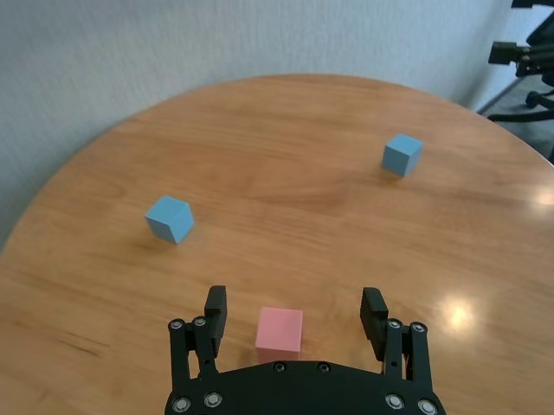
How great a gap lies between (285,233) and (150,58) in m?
0.339

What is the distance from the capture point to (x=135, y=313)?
284mm

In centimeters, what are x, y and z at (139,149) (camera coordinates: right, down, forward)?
(-17.6, -8.2, 44.7)

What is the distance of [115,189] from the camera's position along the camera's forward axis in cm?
39.5

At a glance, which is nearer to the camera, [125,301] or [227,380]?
[227,380]

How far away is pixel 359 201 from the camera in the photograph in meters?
0.357

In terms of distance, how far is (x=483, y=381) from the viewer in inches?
9.15

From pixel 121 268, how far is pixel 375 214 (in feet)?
0.826

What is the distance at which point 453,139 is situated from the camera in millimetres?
420

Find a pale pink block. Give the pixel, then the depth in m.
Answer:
[280,330], 0.237 m

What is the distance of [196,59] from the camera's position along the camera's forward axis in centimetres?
53.4

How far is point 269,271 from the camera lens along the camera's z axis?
304 millimetres

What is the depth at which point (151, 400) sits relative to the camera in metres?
0.236

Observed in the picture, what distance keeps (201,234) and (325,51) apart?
0.560 m

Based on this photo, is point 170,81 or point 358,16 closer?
point 170,81

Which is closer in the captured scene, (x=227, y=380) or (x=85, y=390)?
(x=227, y=380)

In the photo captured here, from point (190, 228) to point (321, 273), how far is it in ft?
0.455

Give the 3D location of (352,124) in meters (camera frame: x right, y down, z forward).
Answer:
(0.107, -0.117, 0.456)
